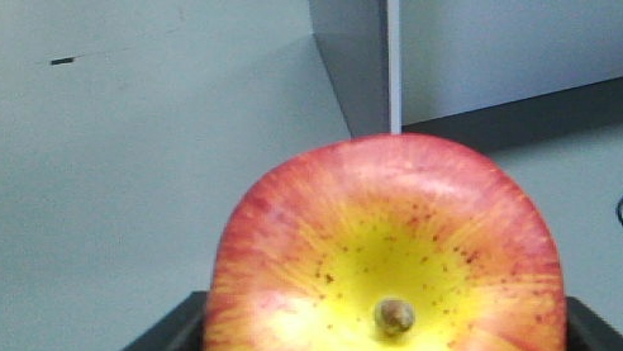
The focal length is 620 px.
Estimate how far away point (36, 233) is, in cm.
142.2
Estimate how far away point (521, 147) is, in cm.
157.5
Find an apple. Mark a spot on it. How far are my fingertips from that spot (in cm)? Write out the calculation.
Where the fingertips would meet: pixel (387, 339), depth ≈ 12.0 cm
Apple: pixel (384, 338), depth ≈ 10.3 cm
Ahead = object depth − fingertip depth = 10.3 − 12.0 = -1.7 cm
Right of the fingertips ≈ 0.0 cm
Down from the fingertips ≈ -0.4 cm
Straight-line distance = √(ahead² + right² + down²) = √((-1.7)² + 0.0² + (-0.4)²) = 1.7 cm
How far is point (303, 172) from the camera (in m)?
0.113
